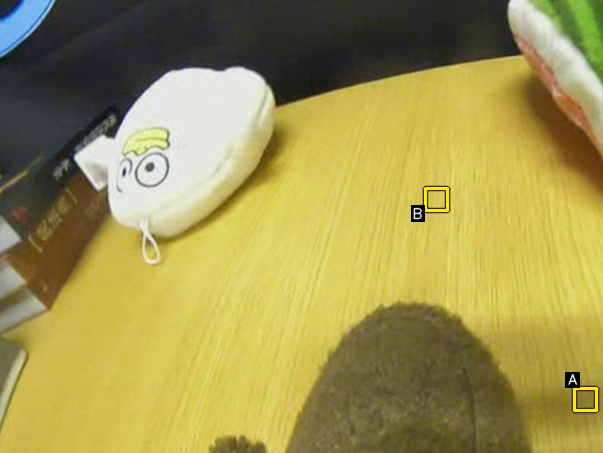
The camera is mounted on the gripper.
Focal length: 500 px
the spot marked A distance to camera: 168 millimetres
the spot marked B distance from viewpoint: 328 millimetres
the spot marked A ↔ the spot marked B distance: 191 millimetres
